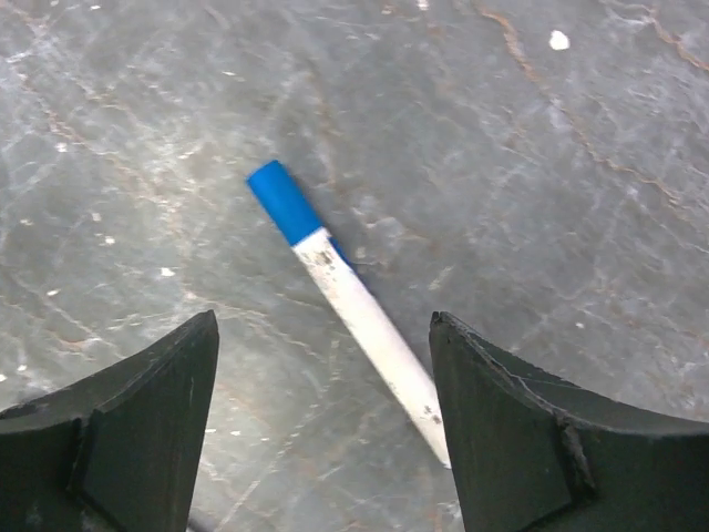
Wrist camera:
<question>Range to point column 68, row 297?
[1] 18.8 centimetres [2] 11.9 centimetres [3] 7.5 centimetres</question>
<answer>[1] 18.8 centimetres</answer>
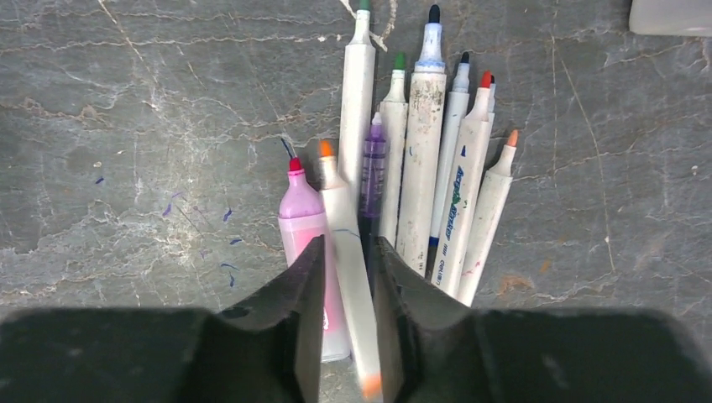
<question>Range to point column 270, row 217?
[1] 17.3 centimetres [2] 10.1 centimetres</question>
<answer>[1] 17.3 centimetres</answer>
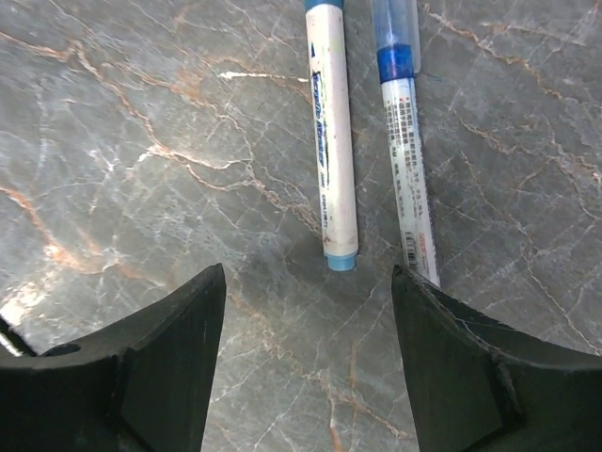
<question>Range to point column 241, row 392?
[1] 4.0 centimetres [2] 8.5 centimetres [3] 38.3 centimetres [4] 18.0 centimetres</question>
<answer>[4] 18.0 centimetres</answer>
